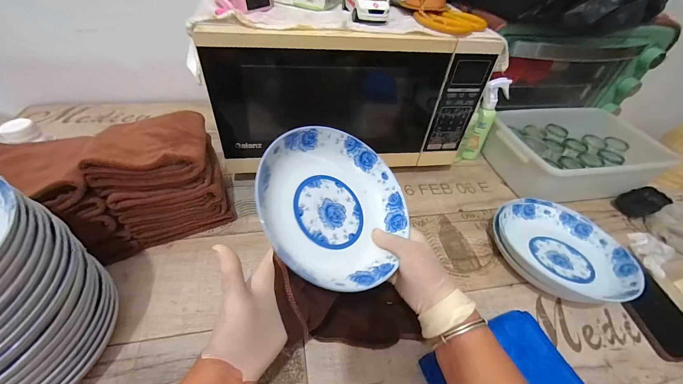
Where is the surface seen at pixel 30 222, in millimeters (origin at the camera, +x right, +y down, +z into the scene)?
(-269, 27, 252)

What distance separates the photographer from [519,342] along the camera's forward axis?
0.363 meters

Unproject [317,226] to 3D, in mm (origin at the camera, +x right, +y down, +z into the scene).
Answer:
(-27, 39, 328)

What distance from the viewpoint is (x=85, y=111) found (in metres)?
0.689

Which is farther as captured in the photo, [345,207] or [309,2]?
[309,2]

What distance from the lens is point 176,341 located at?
35.7 centimetres

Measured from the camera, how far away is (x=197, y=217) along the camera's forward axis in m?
0.456

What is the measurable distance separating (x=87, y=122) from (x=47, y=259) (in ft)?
1.874

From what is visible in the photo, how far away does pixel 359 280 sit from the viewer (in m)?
0.307

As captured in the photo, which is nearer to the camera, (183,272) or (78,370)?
(78,370)

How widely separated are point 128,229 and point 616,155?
89.8cm

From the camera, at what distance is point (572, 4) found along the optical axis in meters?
0.462

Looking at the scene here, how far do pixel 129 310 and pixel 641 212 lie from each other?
2.942 ft

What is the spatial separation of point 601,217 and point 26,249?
0.836 m

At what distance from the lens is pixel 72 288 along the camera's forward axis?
27.5 centimetres

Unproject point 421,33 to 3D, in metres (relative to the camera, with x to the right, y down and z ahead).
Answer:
(0.116, -0.230, 0.422)

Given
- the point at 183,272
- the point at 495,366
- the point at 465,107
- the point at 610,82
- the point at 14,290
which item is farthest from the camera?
the point at 610,82

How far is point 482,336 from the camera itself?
28.8 centimetres

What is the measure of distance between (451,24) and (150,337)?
602 millimetres

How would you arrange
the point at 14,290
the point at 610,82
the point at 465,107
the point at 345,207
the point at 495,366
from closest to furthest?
the point at 14,290
the point at 495,366
the point at 345,207
the point at 465,107
the point at 610,82

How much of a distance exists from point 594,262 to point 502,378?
32.1 centimetres

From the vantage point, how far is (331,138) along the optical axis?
367mm

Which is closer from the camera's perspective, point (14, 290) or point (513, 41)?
point (14, 290)
